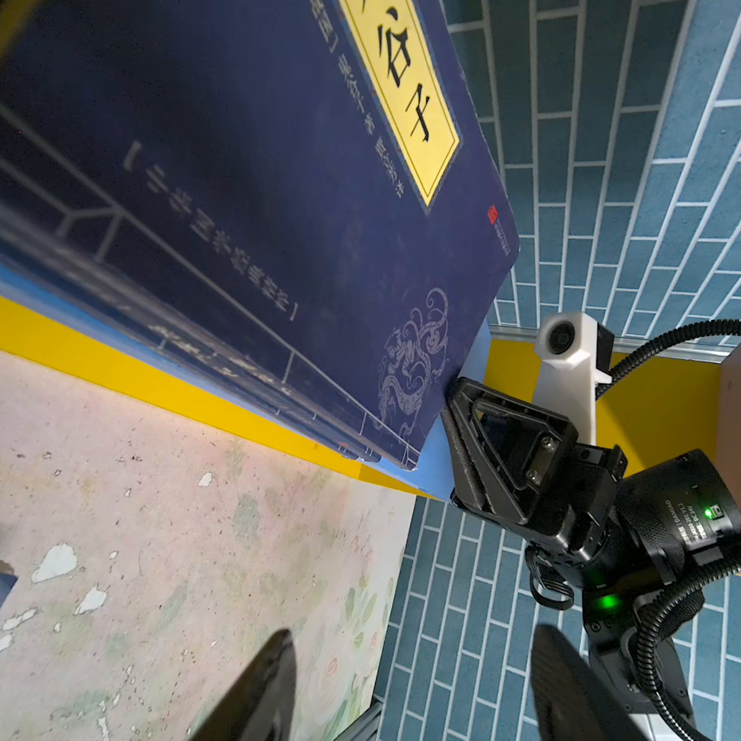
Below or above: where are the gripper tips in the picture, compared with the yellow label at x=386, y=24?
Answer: Below
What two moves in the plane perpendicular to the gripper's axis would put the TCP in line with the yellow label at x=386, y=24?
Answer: Left by 6 millimetres and up by 126 millimetres
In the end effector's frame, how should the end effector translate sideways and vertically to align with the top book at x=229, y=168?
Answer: Left by 40 millimetres and up by 90 millimetres
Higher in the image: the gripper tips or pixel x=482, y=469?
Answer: Pixel x=482, y=469
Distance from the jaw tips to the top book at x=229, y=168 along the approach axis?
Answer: About 45 millimetres
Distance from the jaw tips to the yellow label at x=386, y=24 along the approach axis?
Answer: About 94 millimetres
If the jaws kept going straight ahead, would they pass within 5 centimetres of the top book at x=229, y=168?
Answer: No
